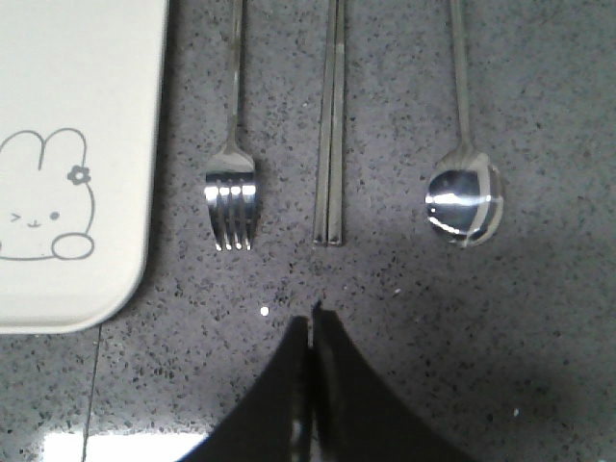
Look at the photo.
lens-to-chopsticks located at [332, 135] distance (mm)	247
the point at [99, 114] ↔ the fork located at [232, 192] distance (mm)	90
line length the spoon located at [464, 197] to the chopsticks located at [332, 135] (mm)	73
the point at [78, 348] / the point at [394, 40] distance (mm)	225
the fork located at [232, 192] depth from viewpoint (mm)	227
